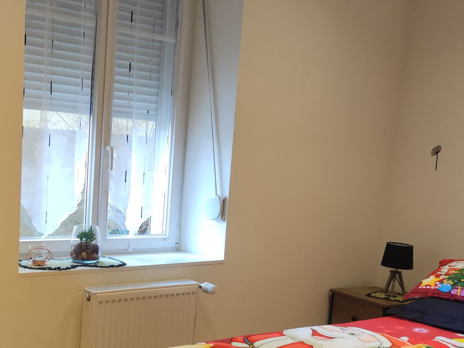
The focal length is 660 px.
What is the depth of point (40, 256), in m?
2.975
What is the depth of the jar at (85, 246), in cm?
316.2
